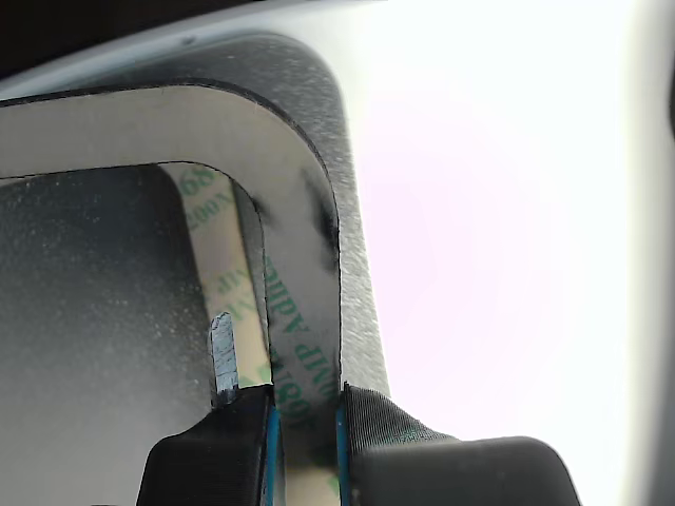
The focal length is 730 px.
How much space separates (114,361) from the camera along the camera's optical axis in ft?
0.56

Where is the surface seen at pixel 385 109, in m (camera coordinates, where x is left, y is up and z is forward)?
(-0.007, 0.033, 0.148)

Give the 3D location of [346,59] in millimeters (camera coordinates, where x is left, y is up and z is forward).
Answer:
(1, 42, 142)

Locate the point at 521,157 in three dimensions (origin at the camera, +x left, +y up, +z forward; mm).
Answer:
(-38, 25, 157)

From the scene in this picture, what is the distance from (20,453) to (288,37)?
0.448 feet

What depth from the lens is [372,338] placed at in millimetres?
175

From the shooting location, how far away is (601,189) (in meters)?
0.16

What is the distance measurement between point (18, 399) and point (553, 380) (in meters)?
0.14

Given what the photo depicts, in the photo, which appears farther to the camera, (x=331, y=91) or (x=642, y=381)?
(x=642, y=381)

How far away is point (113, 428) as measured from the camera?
0.18 metres

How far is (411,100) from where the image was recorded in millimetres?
148

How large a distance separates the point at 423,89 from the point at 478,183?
0.03 m

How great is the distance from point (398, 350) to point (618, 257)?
0.06 meters

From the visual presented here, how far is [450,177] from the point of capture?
0.16 meters

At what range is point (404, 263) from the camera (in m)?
0.17

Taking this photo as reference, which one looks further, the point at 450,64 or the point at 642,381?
the point at 642,381

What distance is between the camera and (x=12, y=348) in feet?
0.54

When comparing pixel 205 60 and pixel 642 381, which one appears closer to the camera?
pixel 205 60

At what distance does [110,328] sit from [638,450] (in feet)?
0.53

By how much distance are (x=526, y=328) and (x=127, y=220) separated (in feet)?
0.33

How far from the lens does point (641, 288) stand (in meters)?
0.18
